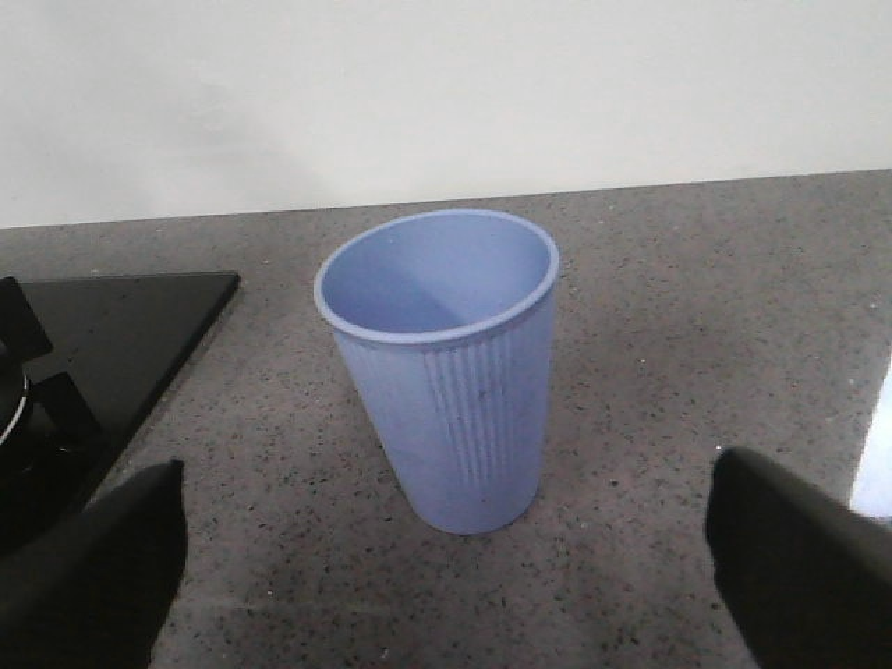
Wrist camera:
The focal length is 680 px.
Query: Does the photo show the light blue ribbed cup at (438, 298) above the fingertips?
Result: yes
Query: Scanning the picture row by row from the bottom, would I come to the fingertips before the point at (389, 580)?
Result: no
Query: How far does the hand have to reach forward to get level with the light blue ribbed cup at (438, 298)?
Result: 15.8 centimeters
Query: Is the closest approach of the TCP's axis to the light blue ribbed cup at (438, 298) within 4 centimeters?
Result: yes
